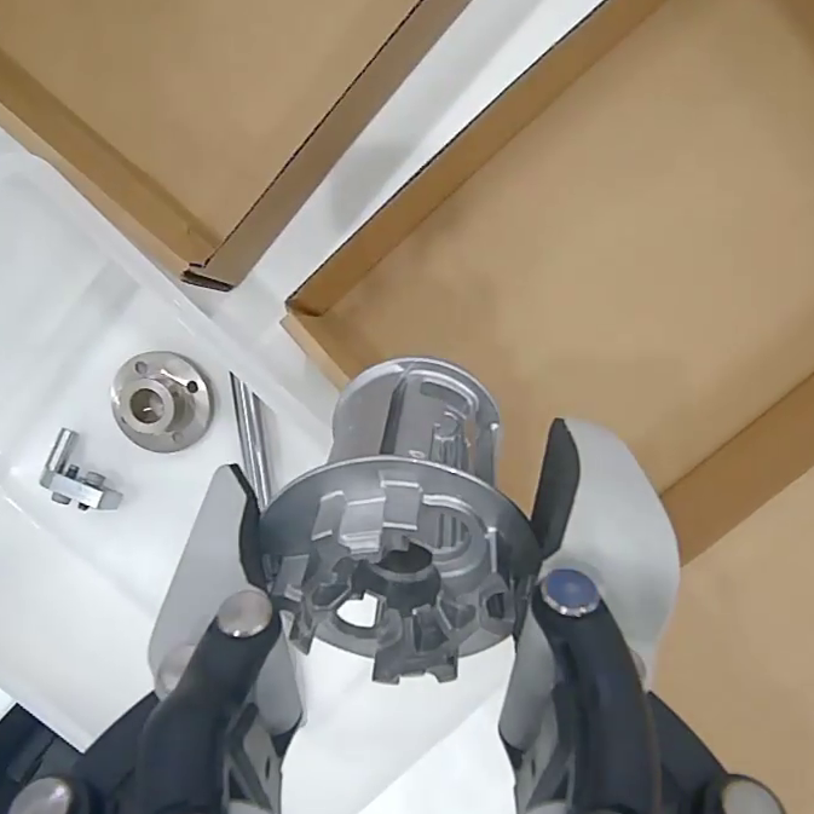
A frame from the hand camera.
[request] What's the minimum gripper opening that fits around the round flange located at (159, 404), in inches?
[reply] about 2.1 in
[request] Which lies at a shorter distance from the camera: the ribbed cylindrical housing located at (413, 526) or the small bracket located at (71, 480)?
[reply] the ribbed cylindrical housing
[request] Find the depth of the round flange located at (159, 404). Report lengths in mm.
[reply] about 325 mm
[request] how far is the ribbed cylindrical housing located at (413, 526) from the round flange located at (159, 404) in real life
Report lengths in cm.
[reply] about 26.7 cm
